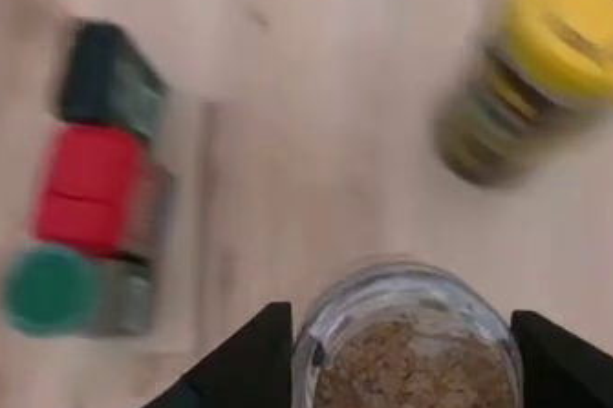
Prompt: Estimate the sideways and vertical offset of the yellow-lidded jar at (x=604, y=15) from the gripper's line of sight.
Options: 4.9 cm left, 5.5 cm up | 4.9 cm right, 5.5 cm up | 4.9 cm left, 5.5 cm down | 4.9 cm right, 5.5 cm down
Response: 4.9 cm right, 5.5 cm up

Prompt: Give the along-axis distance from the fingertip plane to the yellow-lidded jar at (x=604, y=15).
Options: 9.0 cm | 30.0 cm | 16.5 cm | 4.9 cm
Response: 4.9 cm

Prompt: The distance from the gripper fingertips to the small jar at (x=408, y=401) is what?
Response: 2.5 cm.

